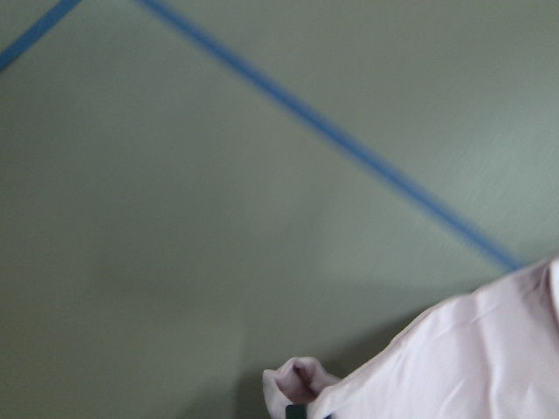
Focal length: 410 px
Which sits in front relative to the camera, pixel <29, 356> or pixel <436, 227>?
It looks like pixel <29, 356> is nearer.

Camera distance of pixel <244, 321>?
Its depth is about 22.7 cm.

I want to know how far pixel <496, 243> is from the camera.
Its depth is about 25.2 cm.

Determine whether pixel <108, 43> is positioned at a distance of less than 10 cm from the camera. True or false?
false

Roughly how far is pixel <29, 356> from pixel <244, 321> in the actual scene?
Roughly 11.5 cm in a straight line.

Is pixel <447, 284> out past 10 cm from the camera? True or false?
true

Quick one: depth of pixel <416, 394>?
Its depth is about 22.6 cm.

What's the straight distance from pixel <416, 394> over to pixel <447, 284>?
My estimate is 6.5 cm.

